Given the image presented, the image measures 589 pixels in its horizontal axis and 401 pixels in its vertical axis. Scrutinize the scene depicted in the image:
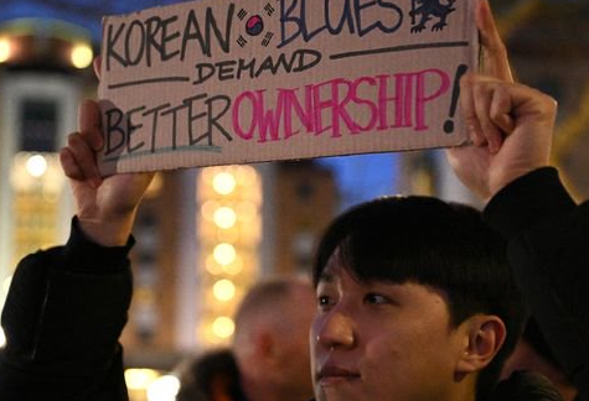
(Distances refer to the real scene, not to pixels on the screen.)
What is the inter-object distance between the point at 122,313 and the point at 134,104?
17.4 inches

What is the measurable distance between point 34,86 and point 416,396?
63846 mm

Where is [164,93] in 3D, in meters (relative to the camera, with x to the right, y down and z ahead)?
(-0.27, -0.22, 2.44)

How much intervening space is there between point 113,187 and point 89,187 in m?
0.08

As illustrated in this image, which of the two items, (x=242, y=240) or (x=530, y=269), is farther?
(x=242, y=240)

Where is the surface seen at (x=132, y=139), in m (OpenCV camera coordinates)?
(-0.34, -0.13, 2.44)

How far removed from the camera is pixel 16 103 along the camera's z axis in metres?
64.1

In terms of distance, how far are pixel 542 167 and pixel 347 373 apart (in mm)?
571

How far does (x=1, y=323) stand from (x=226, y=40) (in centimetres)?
75

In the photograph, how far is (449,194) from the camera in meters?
9.65

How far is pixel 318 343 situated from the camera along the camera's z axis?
2.25 meters

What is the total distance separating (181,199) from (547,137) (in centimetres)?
6394

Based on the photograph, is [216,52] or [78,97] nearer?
[216,52]

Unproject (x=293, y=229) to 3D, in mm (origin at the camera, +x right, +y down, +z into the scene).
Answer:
(-72, 1689, 67308)

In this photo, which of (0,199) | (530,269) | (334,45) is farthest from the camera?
(0,199)

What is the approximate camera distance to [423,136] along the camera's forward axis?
2088 mm

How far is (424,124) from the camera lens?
6.88 feet

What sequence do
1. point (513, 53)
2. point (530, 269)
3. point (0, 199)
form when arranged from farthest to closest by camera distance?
point (0, 199), point (513, 53), point (530, 269)

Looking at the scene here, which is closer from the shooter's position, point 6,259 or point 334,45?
point 334,45

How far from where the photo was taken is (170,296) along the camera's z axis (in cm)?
6598

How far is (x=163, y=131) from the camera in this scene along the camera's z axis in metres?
2.41

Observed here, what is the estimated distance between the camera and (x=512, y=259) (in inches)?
73.9

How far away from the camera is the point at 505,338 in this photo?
2367mm
